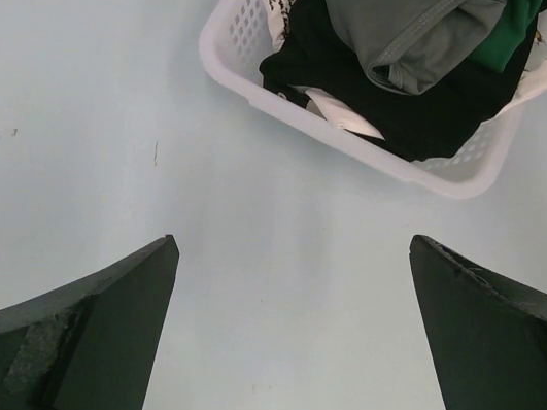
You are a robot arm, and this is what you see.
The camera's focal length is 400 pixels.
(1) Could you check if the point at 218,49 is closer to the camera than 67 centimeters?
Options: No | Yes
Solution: Yes
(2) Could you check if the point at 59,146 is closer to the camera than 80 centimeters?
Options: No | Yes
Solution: Yes
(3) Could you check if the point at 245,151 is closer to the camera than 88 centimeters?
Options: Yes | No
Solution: Yes
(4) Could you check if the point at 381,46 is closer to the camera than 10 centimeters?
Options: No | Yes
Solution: No
